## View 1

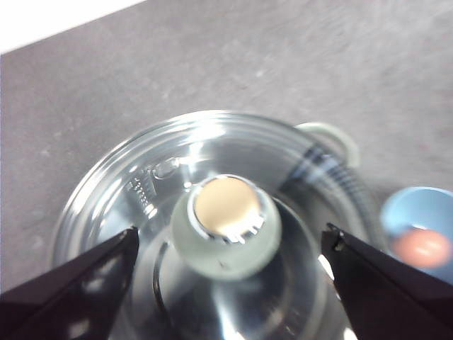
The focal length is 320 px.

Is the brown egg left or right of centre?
Right.
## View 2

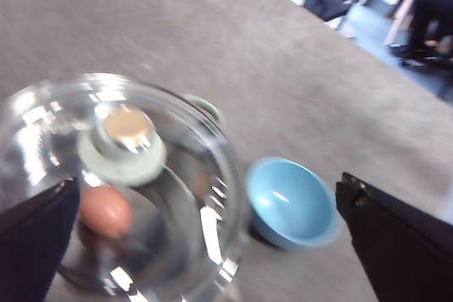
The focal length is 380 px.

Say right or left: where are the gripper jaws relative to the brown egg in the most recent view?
Right.
